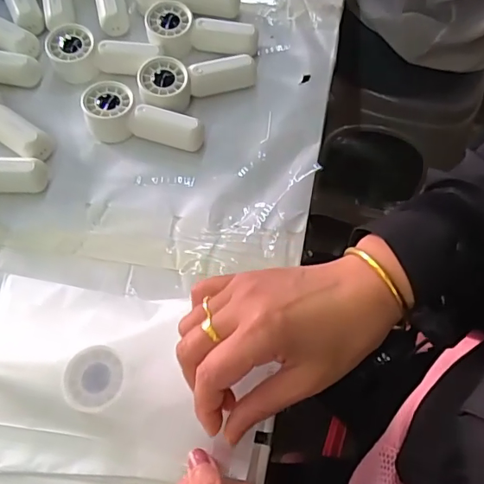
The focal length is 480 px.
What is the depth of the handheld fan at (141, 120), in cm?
44.2
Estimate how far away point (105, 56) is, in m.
0.46
